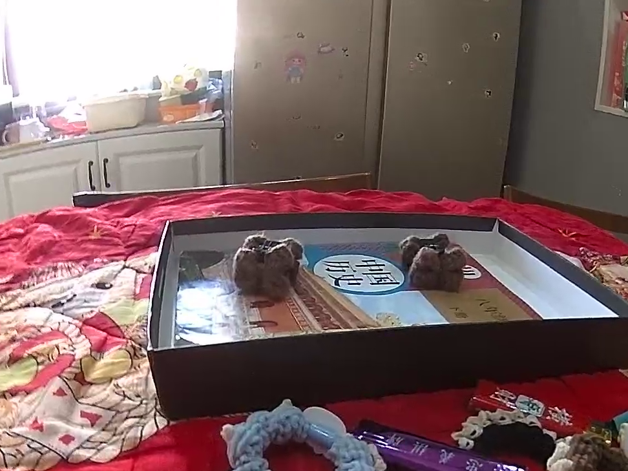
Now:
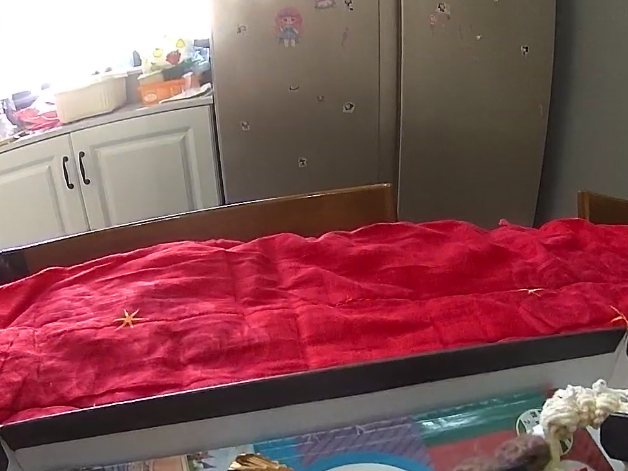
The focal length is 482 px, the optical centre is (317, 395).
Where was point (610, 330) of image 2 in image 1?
[487, 218]
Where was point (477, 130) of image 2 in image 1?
[444, 160]
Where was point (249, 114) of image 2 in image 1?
[257, 135]
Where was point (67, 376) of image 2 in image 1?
hidden
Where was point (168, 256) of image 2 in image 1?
[233, 193]
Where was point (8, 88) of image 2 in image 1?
[38, 96]
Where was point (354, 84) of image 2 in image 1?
[344, 117]
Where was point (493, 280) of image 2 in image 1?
hidden
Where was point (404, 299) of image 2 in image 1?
hidden
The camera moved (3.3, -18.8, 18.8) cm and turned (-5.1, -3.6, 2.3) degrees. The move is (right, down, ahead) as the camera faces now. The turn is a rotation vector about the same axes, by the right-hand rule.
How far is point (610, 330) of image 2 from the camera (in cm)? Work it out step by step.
Same point in image 1: (487, 218)
Lens distortion: too large to triangulate
Estimated depth ≈ 22.0 cm
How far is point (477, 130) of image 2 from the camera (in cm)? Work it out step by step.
Same point in image 1: (444, 160)
Lens distortion: too large to triangulate
Estimated depth ≈ 109.5 cm
